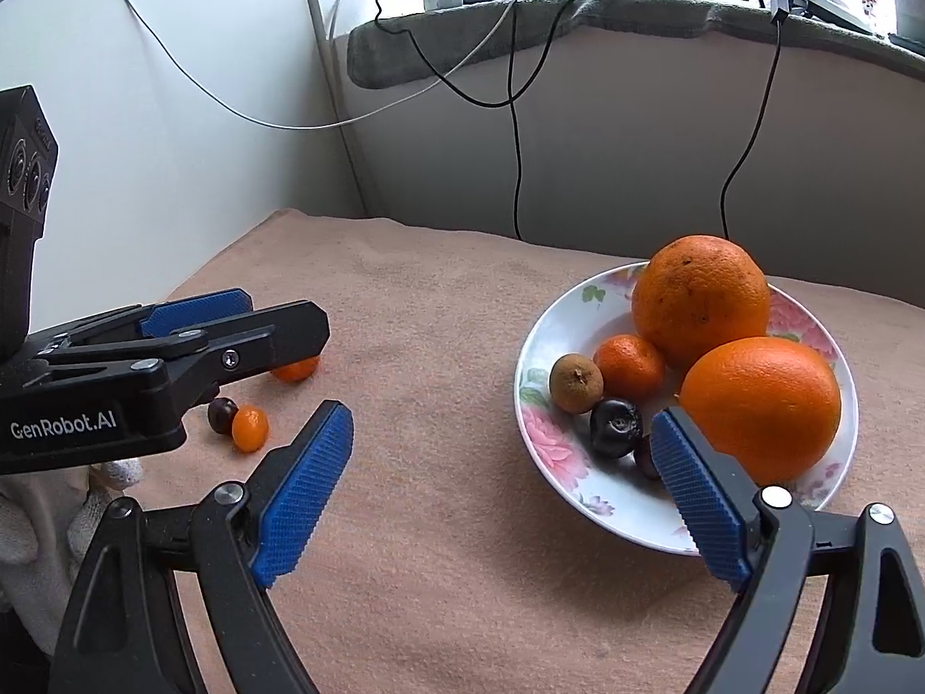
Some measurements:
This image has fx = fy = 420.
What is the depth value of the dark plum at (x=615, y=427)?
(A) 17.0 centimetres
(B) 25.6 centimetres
A
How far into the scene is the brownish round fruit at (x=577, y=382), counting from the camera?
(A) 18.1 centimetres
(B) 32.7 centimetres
A
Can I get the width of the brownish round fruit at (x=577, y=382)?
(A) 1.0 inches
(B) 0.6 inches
A
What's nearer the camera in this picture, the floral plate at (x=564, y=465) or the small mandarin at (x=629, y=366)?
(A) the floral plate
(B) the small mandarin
A
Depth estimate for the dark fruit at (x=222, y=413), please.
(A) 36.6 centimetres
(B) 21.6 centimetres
B
